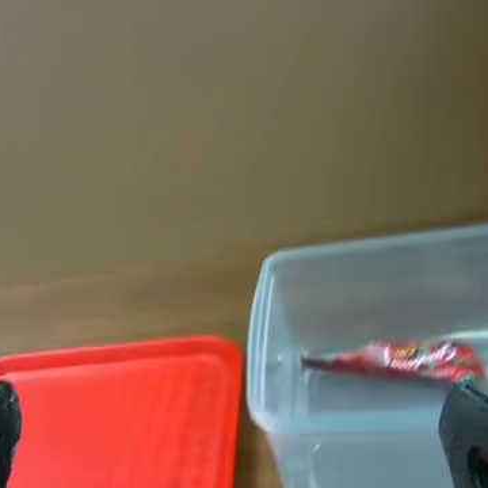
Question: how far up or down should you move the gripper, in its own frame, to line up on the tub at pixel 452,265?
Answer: The up/down offset of the tub at pixel 452,265 from the tool axis, in the gripper frame, is 9.1 centimetres down.

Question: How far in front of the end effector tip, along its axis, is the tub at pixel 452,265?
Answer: The forward distance from the fingertips along the gripper's pointing direction to the tub at pixel 452,265 is 24.1 centimetres.

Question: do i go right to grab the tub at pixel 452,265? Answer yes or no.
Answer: yes

